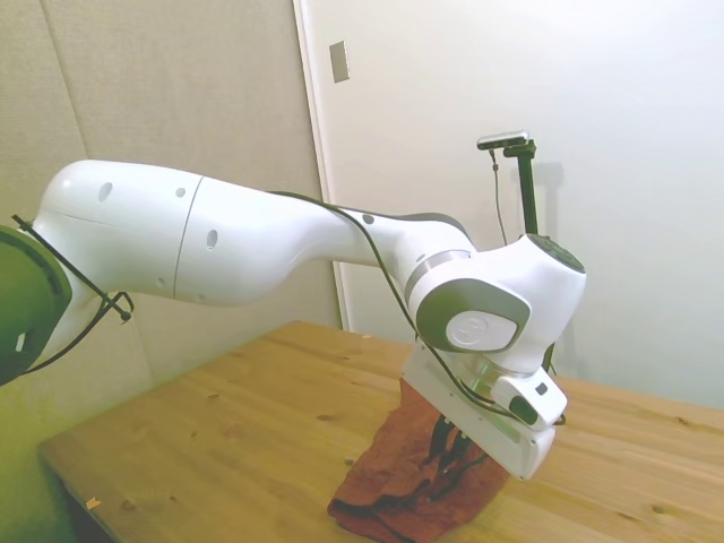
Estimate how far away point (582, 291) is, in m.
0.438
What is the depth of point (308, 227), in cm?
43.5
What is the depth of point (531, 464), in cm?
48.4
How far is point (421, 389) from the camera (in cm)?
58.2
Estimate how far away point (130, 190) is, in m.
0.335
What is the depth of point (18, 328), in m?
0.287
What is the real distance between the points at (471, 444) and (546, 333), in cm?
18.9
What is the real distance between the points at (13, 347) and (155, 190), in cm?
14.0
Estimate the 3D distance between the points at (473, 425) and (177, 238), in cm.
39.6
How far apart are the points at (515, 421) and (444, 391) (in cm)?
9.8
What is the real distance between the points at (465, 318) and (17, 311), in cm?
33.9
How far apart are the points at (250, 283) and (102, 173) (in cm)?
13.7
